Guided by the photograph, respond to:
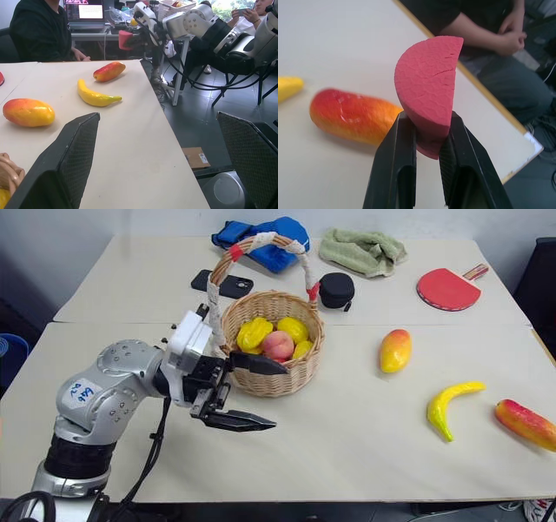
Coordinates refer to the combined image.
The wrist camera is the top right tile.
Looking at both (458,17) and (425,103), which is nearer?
(425,103)

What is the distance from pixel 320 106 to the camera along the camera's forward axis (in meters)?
0.178

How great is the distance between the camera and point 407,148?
0.201 ft

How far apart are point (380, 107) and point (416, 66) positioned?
11.8 cm

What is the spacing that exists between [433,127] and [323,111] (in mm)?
152

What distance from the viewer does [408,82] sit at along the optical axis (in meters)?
0.071

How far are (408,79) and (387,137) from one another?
0.025 metres

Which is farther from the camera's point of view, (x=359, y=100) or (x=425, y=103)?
(x=359, y=100)

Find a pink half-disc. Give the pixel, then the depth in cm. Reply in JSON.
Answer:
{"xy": [427, 91], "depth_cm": 6.7}

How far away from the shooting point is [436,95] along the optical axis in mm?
66

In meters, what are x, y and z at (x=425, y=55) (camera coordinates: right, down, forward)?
(0.005, -0.022, 0.077)

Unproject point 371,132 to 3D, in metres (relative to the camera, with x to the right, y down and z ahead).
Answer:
(-0.044, 0.029, 0.176)

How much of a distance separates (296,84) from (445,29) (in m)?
0.508

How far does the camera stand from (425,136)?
7.1cm

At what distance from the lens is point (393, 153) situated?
0.061m

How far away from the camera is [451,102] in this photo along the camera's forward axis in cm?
6.5

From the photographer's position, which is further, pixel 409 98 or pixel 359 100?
pixel 359 100

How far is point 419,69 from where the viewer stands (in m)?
0.073
